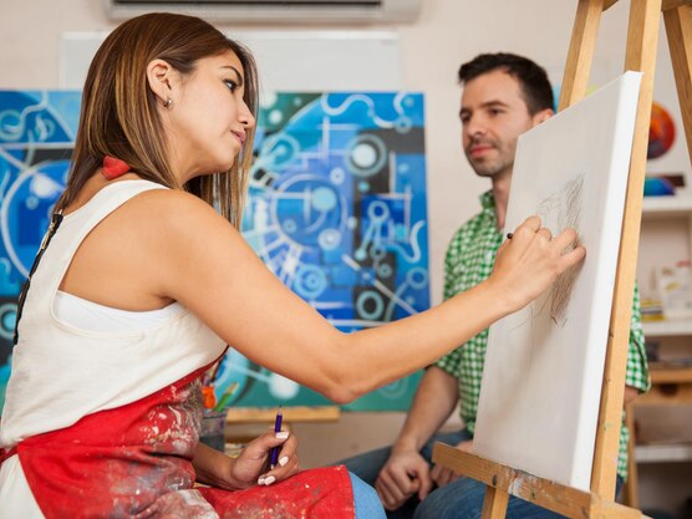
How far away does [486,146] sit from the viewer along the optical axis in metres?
2.25

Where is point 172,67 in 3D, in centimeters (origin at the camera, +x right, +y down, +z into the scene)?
(-26, -28, 124)

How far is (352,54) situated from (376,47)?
102 mm

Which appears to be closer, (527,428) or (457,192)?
(527,428)

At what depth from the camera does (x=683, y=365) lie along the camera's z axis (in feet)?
9.76

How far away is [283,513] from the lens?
1.12 metres

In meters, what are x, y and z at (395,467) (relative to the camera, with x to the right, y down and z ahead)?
(0.11, 0.48, 1.93)

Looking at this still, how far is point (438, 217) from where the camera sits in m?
3.48

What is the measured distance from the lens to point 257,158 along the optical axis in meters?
3.18

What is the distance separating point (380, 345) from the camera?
1087mm

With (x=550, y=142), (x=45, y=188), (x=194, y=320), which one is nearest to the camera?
(x=194, y=320)

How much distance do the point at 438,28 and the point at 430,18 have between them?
6 cm

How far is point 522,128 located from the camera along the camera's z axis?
2.27 meters

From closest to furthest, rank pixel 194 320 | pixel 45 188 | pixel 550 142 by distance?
pixel 194 320
pixel 550 142
pixel 45 188

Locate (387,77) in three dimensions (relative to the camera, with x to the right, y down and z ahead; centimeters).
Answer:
(17, -75, 345)

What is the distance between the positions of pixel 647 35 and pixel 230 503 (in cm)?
88

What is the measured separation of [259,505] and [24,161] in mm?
2344

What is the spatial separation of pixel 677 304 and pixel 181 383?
2.54 metres

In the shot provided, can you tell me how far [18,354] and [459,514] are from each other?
842 millimetres

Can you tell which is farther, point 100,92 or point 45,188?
point 45,188

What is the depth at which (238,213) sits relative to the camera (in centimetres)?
146

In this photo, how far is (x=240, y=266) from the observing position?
3.43 ft

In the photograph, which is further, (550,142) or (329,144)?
(329,144)
